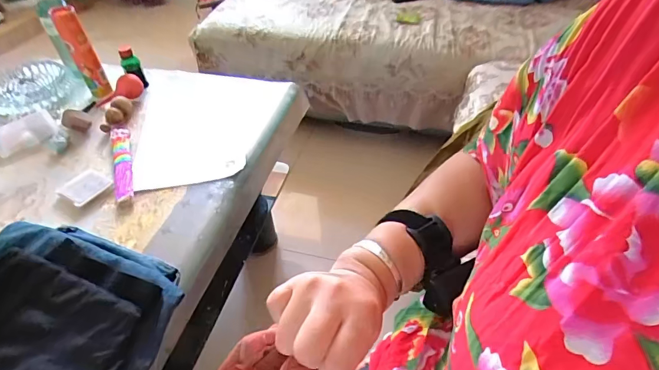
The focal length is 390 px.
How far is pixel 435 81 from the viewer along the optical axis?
1217 millimetres

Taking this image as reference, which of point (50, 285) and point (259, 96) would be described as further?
point (259, 96)

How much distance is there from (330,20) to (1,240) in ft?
3.873

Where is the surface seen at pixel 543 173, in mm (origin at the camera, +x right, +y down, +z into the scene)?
(136, -7, 249)

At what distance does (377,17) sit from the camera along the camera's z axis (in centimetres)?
143.7

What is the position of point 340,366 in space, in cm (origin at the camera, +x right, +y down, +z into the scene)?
(0.7, 12.4, 26.8)

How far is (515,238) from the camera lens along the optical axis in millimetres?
244

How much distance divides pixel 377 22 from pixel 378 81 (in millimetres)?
230

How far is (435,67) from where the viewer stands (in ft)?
4.043

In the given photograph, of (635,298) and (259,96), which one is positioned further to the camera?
(259,96)

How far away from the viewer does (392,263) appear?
1.154 feet

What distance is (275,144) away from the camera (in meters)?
1.313

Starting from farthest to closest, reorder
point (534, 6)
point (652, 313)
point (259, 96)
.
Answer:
1. point (534, 6)
2. point (259, 96)
3. point (652, 313)

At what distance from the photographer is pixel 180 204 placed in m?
0.669

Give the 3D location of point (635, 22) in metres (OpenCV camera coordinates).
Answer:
(0.159, -0.084, 0.203)

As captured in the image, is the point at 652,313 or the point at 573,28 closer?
the point at 652,313

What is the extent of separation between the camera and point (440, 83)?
1.212m

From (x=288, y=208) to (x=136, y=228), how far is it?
112.9 cm

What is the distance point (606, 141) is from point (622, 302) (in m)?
0.084

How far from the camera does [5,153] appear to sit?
30.49 inches

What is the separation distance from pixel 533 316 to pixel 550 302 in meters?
0.012

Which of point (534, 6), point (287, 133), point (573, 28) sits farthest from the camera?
point (534, 6)

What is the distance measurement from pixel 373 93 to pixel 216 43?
0.598m
